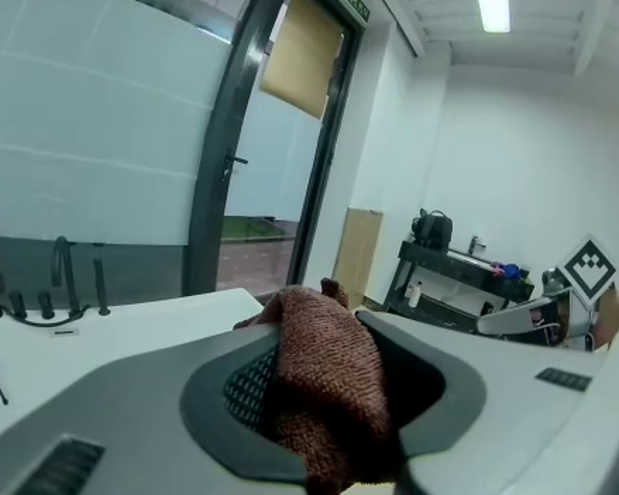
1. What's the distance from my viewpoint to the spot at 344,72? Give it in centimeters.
136.3 cm
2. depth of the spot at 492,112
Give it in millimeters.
1257 mm
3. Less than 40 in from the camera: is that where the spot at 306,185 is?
No
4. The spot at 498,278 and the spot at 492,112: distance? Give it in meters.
1.467 m
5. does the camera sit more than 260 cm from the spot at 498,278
No
